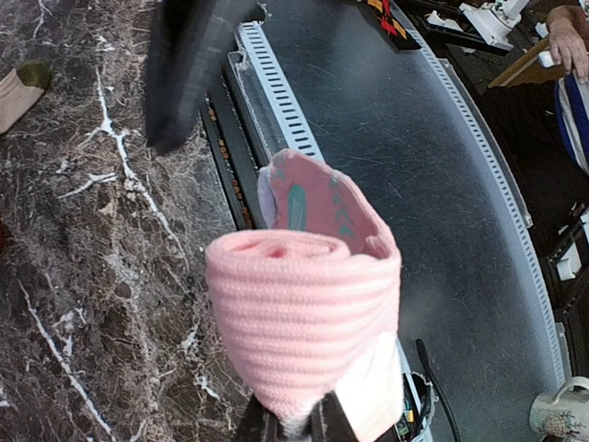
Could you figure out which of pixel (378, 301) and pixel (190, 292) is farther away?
pixel (190, 292)
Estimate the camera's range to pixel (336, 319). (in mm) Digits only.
67
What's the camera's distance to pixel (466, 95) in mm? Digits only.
537
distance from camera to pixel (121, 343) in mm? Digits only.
255
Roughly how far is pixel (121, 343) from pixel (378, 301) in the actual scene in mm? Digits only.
273
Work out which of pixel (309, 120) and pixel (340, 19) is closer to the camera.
pixel (309, 120)
